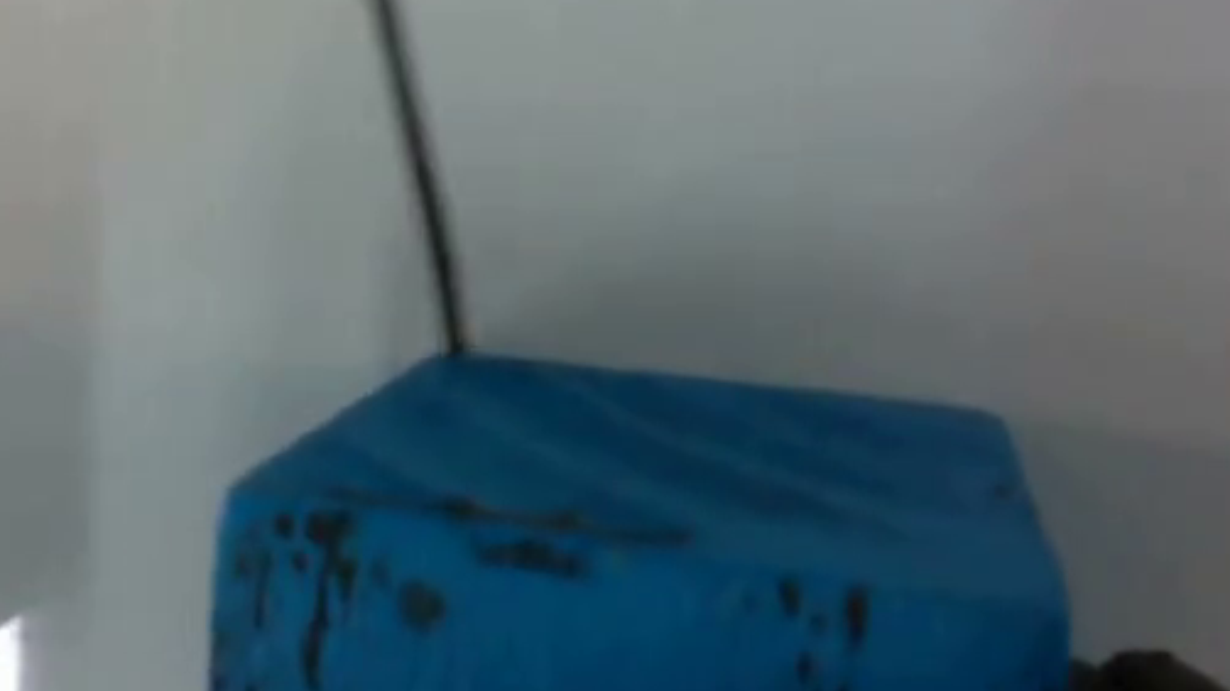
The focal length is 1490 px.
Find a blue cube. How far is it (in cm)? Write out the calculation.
Location: (643, 665)
Endpoints: (211, 629), (1067, 629)
Span in the image = 1067 - 211 = 856 px
True span ≈ 5.3 cm
Depth = focal length · true span / span in the image = 1490 · 5.3 / 856 = 9.2 cm
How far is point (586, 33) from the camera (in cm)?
13.6
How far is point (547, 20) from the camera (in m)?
0.136
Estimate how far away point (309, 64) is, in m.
0.142
